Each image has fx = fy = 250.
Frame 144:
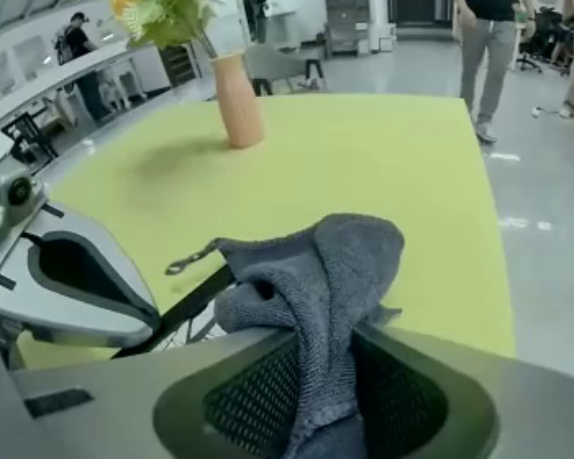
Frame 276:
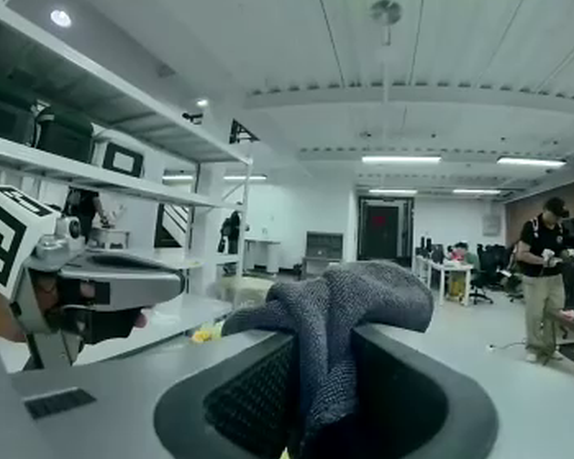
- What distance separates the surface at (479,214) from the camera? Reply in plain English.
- The surface at (479,214) sits about 4.818 metres away.
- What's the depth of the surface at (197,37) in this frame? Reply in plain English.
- Depth: 1.891 metres.
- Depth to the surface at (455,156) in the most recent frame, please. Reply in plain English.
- 3.757 metres or so.
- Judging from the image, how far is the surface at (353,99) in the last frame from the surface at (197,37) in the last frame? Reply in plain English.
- Estimated: 1.730 metres.
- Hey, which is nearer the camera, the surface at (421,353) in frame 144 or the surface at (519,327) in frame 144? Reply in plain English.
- The surface at (421,353) in frame 144, I think.
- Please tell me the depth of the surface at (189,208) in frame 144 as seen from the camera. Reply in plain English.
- Roughly 0.287 metres from the viewpoint.
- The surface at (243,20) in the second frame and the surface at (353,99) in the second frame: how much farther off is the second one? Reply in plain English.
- Looks like 0.772 metres.
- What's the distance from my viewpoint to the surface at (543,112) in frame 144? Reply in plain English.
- 1.577 metres.
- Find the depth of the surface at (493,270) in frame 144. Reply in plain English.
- 0.149 metres or so.
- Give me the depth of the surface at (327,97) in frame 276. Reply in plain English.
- About 2.543 metres from the camera.
